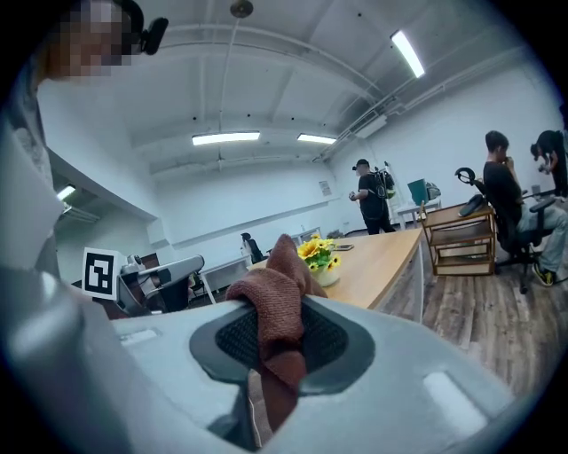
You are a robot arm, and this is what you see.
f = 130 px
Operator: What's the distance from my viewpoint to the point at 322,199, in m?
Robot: Its depth is about 4.666m.
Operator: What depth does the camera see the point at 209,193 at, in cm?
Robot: 311.4cm.
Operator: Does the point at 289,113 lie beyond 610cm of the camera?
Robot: no
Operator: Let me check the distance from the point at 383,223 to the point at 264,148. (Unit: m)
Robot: 3.472m
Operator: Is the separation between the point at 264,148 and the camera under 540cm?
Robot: yes
